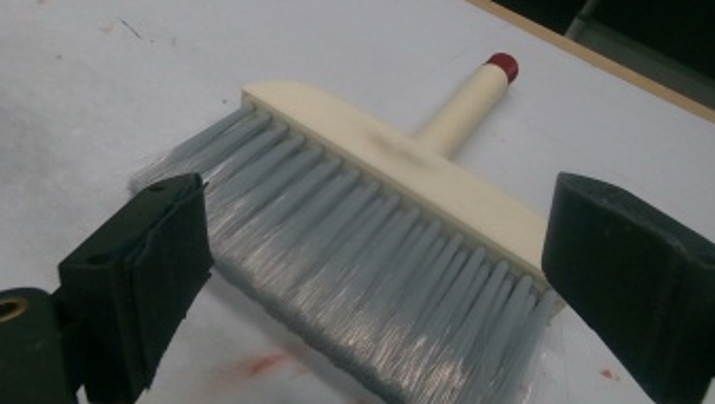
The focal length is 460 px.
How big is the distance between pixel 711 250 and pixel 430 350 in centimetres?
9.2

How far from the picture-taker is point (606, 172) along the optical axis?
27.5 centimetres

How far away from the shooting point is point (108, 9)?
261 millimetres

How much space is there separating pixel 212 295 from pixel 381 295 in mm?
57

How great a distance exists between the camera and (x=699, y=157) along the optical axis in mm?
319

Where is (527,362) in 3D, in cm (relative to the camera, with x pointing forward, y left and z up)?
(15.2, -5.5, -5.2)

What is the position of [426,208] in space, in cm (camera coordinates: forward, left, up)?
(18.1, -2.7, -0.2)

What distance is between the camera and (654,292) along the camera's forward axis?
7.3 centimetres

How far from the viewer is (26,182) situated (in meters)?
0.165

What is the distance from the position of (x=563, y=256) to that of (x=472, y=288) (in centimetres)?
7.5

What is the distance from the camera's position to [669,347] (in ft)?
0.233

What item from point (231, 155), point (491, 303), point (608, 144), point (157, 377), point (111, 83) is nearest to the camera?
point (157, 377)

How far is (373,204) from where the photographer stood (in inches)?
7.19

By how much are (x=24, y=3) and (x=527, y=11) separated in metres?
1.733

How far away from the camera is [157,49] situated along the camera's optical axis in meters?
0.245

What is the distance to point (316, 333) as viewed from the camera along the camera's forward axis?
14.6 centimetres

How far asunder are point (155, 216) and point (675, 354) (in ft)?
0.276

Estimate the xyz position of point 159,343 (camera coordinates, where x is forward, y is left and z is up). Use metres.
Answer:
(0.075, 0.033, -0.023)

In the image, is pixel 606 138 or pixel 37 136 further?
pixel 606 138

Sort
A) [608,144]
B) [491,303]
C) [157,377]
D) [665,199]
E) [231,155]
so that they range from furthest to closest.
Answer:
[608,144]
[665,199]
[231,155]
[491,303]
[157,377]

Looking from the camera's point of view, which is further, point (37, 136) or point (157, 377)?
point (37, 136)

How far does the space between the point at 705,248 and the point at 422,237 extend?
109 mm

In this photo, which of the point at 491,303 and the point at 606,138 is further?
the point at 606,138
